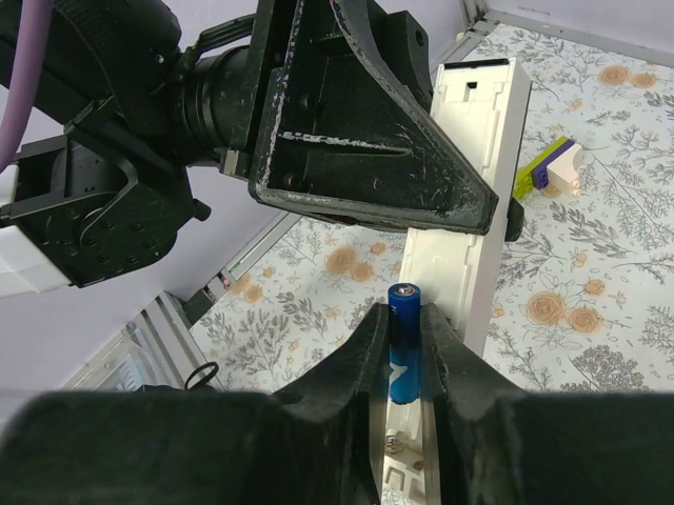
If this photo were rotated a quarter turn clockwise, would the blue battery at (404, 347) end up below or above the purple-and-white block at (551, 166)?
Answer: Above.
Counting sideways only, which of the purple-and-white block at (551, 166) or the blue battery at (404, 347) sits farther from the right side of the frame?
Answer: The blue battery.
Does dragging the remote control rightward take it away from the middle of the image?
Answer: Yes.
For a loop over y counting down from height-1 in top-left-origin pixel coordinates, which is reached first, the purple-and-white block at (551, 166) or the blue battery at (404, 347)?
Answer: The blue battery.
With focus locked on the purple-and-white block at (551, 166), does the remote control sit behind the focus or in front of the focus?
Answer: In front of the focus.
